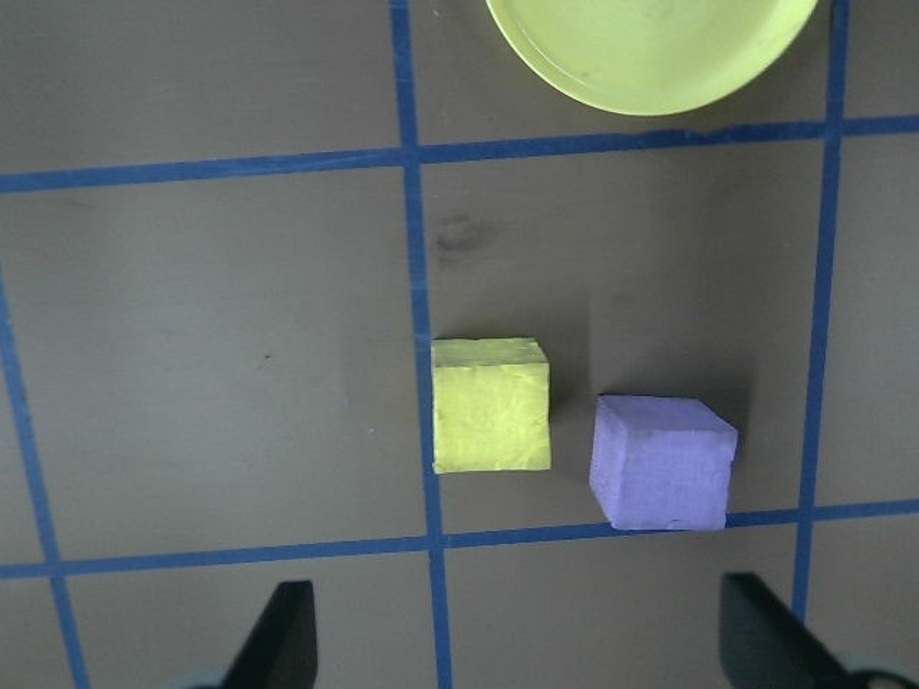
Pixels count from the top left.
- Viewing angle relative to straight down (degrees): 14
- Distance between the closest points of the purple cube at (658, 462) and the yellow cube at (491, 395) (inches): 1.4
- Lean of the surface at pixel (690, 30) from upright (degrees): 85
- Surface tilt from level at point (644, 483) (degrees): 1
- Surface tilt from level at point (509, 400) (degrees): 1
